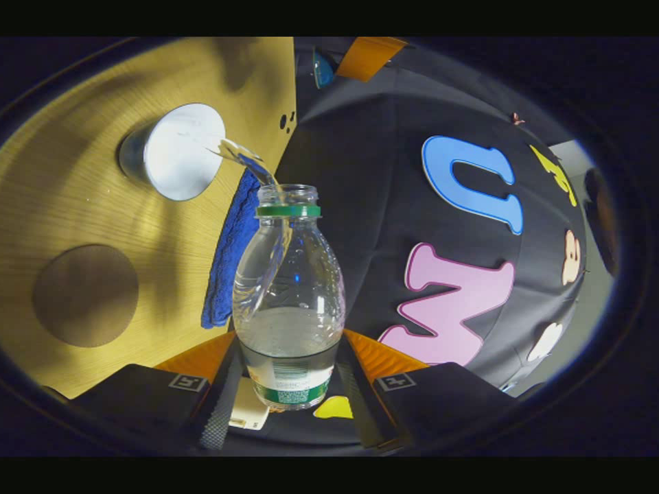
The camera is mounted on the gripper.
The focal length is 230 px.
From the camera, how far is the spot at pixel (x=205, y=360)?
~8.4 cm.
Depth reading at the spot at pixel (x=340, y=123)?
~48.6 cm.
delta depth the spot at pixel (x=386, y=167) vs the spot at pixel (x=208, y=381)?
~45.3 cm.
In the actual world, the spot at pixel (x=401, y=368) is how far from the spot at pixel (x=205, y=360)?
~9.9 cm.
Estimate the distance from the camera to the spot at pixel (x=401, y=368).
~8.7 cm.
